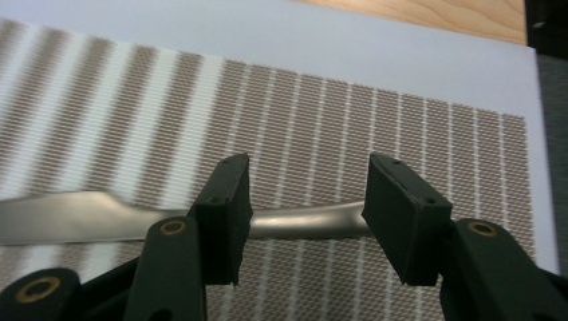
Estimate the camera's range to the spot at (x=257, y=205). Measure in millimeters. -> 125 millimeters.
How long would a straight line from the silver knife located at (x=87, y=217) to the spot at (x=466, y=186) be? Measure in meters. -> 0.166 meters.
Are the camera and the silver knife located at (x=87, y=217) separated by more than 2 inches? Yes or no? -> Yes.
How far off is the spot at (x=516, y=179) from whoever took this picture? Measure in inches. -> 5.4 inches.
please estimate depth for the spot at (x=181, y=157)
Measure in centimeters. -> 12.9 centimeters.
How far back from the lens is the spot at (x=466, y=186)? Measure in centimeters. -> 13.3 centimeters.
